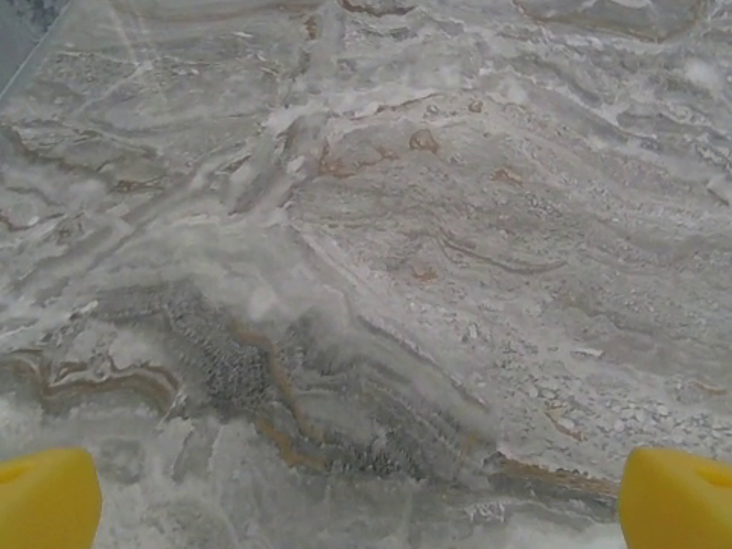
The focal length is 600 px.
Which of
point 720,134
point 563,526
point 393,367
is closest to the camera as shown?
point 563,526

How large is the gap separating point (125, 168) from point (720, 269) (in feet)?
0.871

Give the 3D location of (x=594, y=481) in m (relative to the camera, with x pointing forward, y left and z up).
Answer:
(0.192, -0.072, -0.066)

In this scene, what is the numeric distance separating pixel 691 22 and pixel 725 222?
137 mm

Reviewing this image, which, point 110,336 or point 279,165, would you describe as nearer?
point 110,336

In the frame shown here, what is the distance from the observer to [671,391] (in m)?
0.206

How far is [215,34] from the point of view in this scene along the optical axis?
1.130 feet

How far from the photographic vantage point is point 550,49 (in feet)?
1.022

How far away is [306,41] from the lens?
0.333 metres

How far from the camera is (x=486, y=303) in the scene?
231 millimetres

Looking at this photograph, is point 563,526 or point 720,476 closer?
point 720,476

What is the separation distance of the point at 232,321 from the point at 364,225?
0.225 feet

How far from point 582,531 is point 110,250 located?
8.43 inches

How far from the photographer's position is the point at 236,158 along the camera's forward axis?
286 mm

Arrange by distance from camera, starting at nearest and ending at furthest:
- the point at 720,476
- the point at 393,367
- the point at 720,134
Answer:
1. the point at 720,476
2. the point at 393,367
3. the point at 720,134

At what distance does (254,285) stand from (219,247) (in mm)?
27

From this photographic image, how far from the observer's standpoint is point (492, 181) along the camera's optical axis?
0.867 ft

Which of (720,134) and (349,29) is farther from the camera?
(349,29)

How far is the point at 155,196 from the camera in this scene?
0.276 meters

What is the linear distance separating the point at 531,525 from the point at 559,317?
7.6 centimetres

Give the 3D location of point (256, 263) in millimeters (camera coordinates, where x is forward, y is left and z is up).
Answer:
(250, 46, 5)

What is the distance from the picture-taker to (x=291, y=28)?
342mm

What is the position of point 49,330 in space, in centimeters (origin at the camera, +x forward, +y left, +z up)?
(24.0, 12.9, -2.3)
